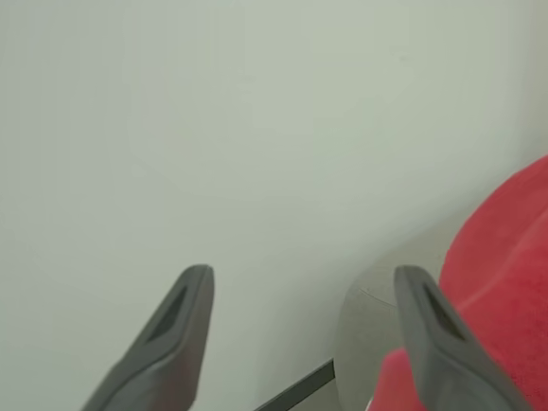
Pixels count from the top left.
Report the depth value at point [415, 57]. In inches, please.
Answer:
35.2 inches
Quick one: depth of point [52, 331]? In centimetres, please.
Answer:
61.5 centimetres
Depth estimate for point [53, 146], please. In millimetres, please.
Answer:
585 millimetres
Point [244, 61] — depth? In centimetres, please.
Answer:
70.1 centimetres
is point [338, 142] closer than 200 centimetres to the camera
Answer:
yep
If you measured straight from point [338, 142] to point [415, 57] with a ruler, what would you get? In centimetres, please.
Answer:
24.7 centimetres
